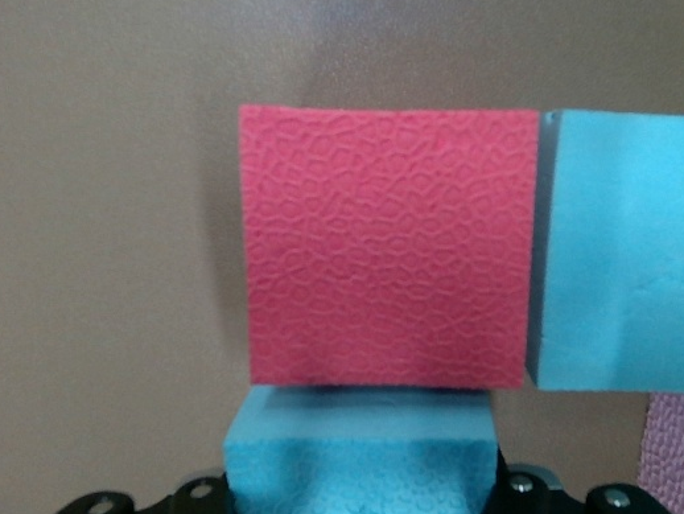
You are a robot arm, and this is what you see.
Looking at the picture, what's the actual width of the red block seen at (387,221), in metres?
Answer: ~0.058 m
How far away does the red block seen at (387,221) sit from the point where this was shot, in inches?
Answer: ~4.0 in
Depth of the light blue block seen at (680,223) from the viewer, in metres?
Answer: ~0.105 m
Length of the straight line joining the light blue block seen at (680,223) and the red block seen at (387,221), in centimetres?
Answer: ~6.0 cm
